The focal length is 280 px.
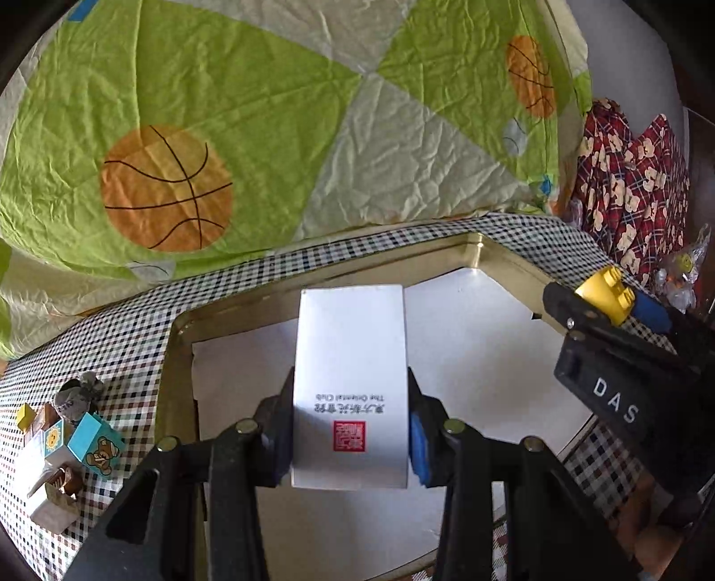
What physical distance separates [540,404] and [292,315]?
0.205m

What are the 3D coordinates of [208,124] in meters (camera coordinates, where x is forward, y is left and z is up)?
(0.200, 0.139, 0.179)

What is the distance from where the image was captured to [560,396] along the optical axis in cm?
14.2

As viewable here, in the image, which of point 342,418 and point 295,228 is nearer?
point 342,418

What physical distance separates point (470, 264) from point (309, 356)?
0.227 metres

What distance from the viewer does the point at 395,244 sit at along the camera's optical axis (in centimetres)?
33.2

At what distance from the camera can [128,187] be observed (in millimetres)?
197

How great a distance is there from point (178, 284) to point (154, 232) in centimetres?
9.5

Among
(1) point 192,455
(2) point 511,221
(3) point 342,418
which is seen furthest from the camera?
(2) point 511,221

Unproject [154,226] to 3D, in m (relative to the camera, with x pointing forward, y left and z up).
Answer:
(0.235, 0.213, 0.086)

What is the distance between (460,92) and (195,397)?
439 millimetres

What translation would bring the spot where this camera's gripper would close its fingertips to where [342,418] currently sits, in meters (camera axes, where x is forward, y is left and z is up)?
(-0.041, 0.002, -0.004)

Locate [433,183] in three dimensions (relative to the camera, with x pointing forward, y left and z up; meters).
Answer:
(0.322, -0.110, 0.161)

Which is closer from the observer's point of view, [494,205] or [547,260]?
[547,260]

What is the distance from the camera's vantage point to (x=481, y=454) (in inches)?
2.47

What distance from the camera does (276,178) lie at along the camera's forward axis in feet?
0.856

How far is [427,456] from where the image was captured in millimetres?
70

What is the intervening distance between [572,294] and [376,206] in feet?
0.855

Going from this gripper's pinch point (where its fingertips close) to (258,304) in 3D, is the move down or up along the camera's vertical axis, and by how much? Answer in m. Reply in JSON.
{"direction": "up", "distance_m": 0.036}

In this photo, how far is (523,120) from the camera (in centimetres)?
29.3

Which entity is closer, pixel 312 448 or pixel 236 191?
pixel 312 448

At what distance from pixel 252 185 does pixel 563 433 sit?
1.141 ft

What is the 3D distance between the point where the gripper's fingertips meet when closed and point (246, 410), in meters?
0.085

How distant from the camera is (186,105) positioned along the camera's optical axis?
0.178m

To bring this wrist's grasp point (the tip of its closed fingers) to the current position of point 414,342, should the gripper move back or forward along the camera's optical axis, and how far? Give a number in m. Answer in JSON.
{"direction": "forward", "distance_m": 0.073}

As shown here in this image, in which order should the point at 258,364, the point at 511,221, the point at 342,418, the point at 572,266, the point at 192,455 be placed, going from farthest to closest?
1. the point at 511,221
2. the point at 572,266
3. the point at 258,364
4. the point at 342,418
5. the point at 192,455

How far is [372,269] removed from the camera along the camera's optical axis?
0.758 feet
